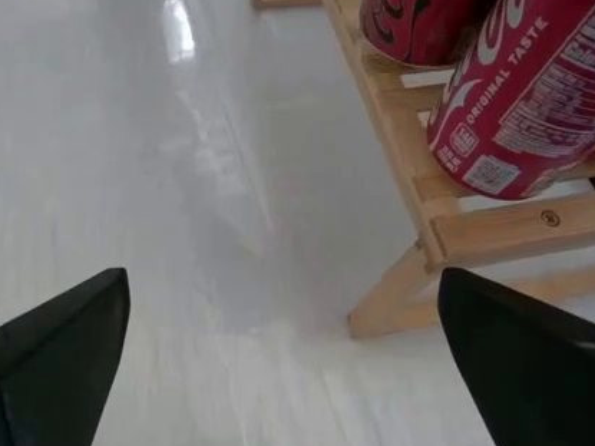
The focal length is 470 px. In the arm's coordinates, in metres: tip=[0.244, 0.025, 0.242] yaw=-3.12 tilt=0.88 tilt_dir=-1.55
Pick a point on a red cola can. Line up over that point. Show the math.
Red cola can: at (589, 39)
Spot straight below the gripper: (256, 422)
Gap right in the image ≈ 0.094 m
Gap up in the image ≈ 0.079 m
Image right, in the arm's axes = (cos(yaw), sin(yaw)) = (cos(-3.12), sin(-3.12)) = (-1.000, -0.022)
Image up, in the arm's axes = (-sin(yaw), cos(yaw)) = (0.022, -1.000)
Move = gap right · image right + gap up · image up = 0.094 · (-1.000, -0.022) + 0.079 · (0.022, -1.000) = (-0.092, -0.081) m
New position = tip + move = (0.244, 0.025) + (-0.092, -0.081) = (0.152, -0.056) m
Distance to move = √((-0.092)² + (-0.081)²) = 0.123 m
Lined up already (within 0.02 m)? 0.123 ≥ 0.02, so no
